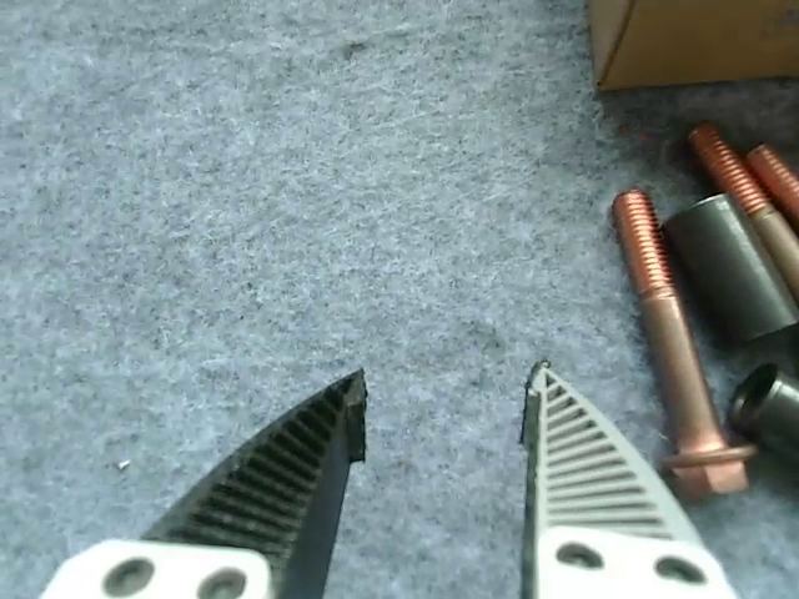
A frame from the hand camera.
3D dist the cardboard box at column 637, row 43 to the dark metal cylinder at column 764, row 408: 9 centimetres
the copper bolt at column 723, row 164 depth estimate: 14 centimetres
